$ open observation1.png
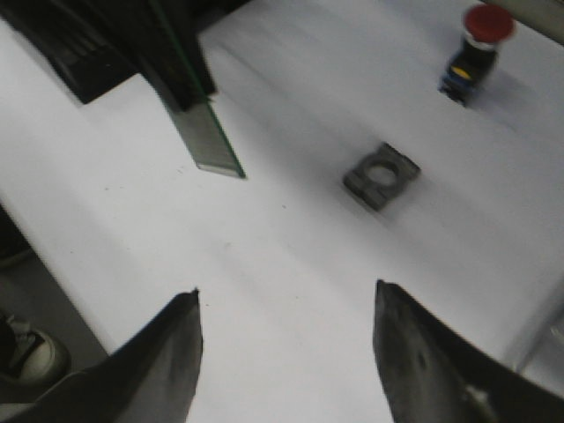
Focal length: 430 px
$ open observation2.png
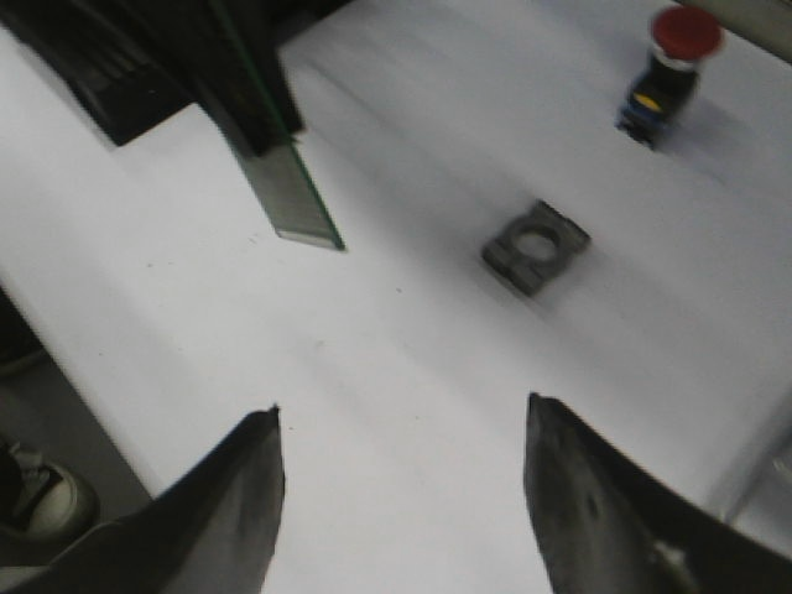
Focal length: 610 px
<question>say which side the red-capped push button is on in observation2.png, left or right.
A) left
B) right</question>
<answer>B</answer>
